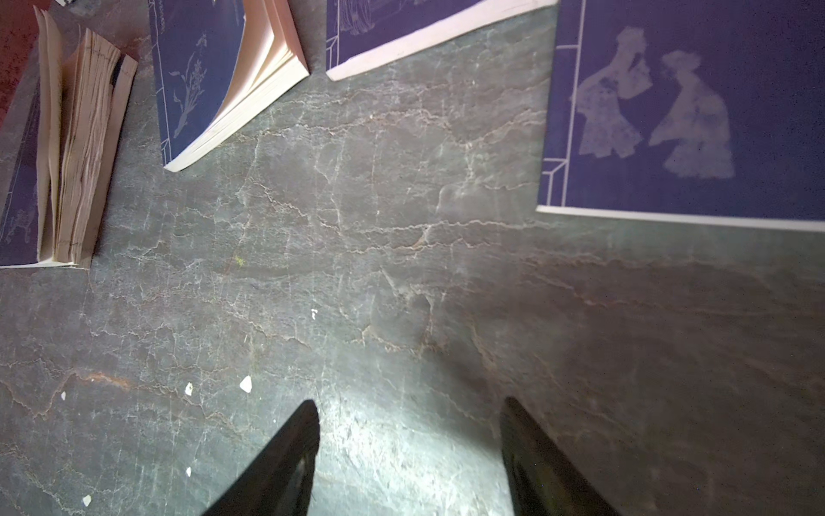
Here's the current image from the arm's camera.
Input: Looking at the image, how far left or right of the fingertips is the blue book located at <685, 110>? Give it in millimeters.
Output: Right 104 mm
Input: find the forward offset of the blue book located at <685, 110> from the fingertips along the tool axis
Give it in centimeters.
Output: About 5.8 cm
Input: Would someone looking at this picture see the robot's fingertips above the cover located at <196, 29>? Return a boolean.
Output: False
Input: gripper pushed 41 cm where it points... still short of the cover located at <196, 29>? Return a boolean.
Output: False
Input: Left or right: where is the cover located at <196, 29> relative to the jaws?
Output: Left
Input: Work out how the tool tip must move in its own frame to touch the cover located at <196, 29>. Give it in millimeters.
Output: Left 165 mm, up 134 mm and forward 206 mm
